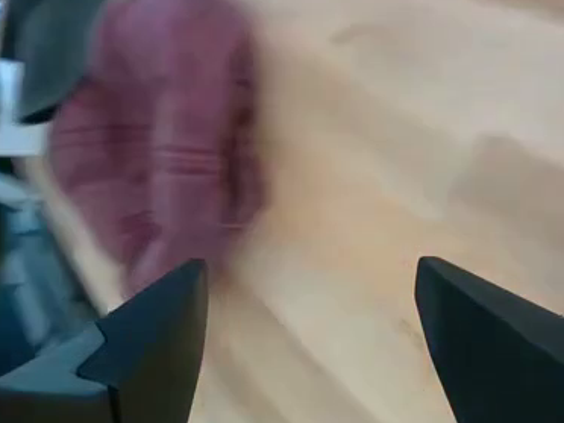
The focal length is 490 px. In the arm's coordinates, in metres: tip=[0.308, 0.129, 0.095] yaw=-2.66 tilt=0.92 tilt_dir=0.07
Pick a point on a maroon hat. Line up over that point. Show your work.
Maroon hat: at (172, 128)
Spot straight below the gripper: (527, 251)
Offset right in the picture ≈ -0.139 m
Offset up in the picture ≈ 0.051 m
Picture right, in the arm's axes = (cos(yaw), sin(yaw)) = (cos(-2.66), sin(-2.66)) = (-0.886, -0.463)
Picture up, in the arm's axes = (-sin(yaw), cos(yaw)) = (0.463, -0.886)
Move = offset right × picture right + offset up × picture up = -0.139 × (-0.886, -0.463) + 0.051 × (0.463, -0.886) = (0.147, 0.019) m
Goal = tip + move = (0.308, 0.129) + (0.147, 0.019) = (0.455, 0.148) m
Distance to move = √(0.147² + 0.019²) = 0.148 m
Lined up already (within 0.02 m)? 0.148 ≥ 0.02, so no
